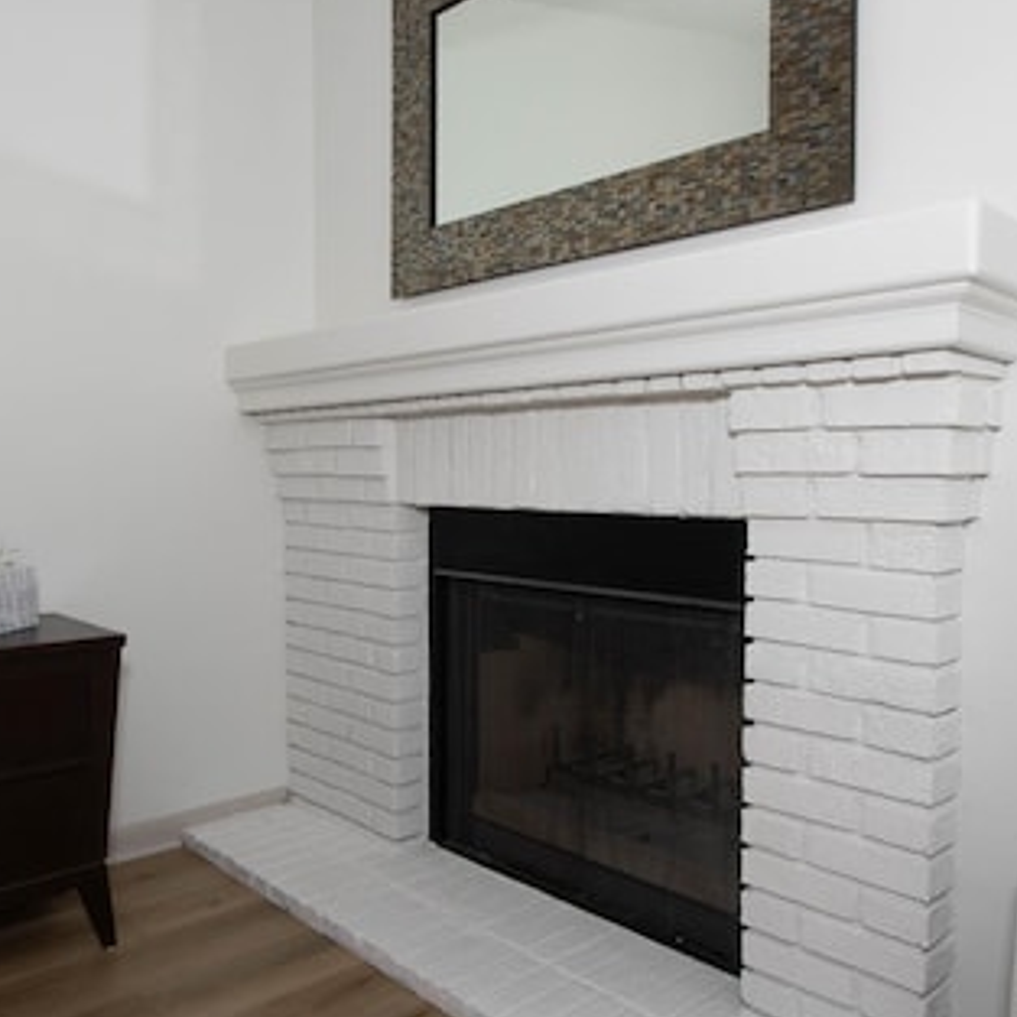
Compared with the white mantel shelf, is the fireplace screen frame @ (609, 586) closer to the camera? No
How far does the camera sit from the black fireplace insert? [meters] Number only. 2.40
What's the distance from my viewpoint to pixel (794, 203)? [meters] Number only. 1.99
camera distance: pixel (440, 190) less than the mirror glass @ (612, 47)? No
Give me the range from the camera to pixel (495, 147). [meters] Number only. 2.56
